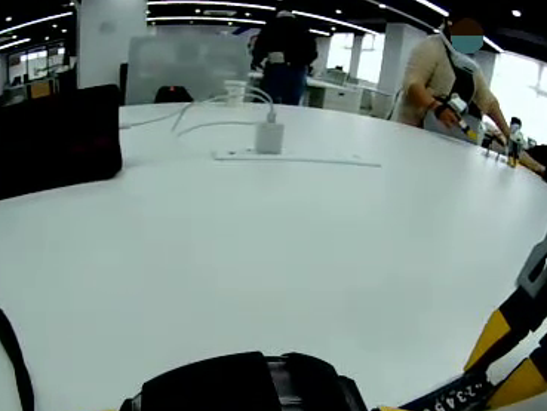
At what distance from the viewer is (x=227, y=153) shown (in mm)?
522

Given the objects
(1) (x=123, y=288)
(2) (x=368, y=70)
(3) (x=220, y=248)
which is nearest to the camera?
(1) (x=123, y=288)

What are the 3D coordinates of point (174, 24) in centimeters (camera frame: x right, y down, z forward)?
(-189.3, -379.5, 543.2)

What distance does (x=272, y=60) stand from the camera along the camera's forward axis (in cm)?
255.4

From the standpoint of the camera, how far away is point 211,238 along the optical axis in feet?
0.943

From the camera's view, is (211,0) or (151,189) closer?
(151,189)

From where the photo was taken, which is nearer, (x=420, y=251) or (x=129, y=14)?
(x=420, y=251)

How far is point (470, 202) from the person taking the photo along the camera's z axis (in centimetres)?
51.6

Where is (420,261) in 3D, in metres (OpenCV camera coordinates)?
(0.153, 0.052, 0.299)

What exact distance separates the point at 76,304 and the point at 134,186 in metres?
0.212

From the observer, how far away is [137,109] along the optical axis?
2.955ft

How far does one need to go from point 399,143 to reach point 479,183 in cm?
26.4

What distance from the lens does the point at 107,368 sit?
0.150m

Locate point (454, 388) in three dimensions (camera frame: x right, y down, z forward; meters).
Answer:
(0.112, 0.102, 0.142)

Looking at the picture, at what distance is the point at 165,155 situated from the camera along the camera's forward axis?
0.495 meters

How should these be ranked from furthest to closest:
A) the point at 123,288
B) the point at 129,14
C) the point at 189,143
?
the point at 129,14, the point at 189,143, the point at 123,288

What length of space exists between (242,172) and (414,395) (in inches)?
14.13

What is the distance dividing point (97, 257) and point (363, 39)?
7.147 metres

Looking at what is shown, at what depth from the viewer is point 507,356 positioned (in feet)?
0.614

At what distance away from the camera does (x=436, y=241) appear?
0.348m

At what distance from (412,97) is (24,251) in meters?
1.558

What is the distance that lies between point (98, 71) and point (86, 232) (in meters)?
4.532
